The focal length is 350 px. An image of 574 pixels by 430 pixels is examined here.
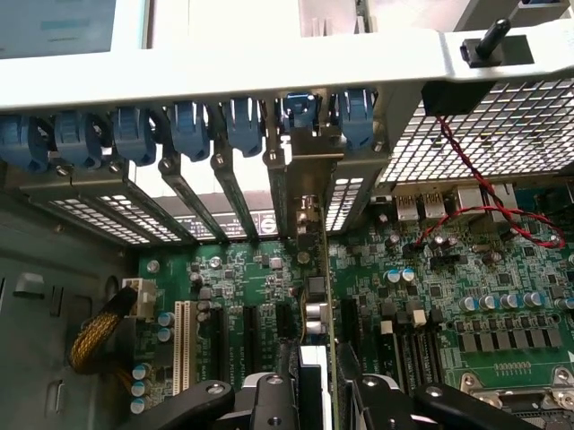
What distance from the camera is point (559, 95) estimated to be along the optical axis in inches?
5.34

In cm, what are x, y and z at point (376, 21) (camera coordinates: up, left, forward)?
(17.3, -7.8, 30.5)

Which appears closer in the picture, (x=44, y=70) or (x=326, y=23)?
(x=44, y=70)

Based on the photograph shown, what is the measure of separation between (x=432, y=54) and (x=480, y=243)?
0.172m

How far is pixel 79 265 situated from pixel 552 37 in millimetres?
216

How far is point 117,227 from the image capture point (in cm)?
19.0

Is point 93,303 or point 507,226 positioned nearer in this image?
point 93,303

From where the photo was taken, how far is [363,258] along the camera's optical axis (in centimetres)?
23.2

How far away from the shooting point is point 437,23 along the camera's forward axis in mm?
305

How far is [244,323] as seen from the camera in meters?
0.219

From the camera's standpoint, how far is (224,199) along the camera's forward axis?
0.820 ft

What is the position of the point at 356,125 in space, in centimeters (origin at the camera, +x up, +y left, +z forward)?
(3.3, -2.5, 12.5)

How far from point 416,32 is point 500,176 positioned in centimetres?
14.6

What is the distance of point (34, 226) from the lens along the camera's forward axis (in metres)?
0.152

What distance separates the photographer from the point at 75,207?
0.512ft

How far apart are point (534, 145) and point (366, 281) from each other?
0.119 metres

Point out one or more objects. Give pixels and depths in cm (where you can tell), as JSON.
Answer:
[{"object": "yellow braided cable", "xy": [94, 333]}, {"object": "red-and-black twisted wire", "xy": [475, 175]}, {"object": "slot covers", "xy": [193, 202], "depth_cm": 16.6}, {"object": "gpu", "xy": [319, 295]}, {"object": "green motherboard", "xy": [430, 295], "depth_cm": 22.4}]

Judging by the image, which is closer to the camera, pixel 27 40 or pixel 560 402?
pixel 560 402
